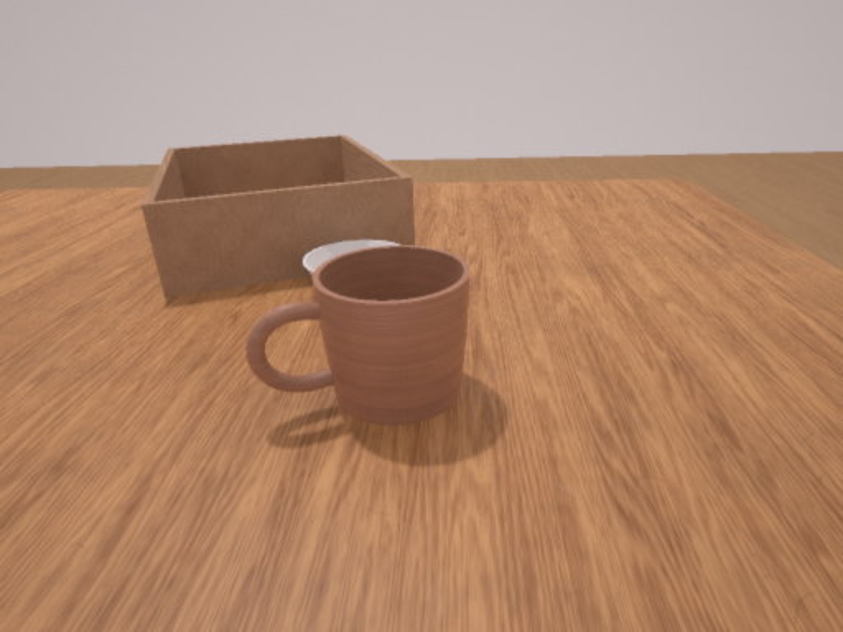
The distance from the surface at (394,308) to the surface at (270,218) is 25 centimeters.
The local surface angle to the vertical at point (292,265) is 0 degrees.
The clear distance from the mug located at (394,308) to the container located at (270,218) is 16 centimeters.
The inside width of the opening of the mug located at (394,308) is 8 centimeters.
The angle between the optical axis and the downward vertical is 64 degrees.
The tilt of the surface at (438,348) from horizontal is 86 degrees.
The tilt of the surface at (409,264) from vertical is 2 degrees.
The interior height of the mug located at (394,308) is 7 centimeters.
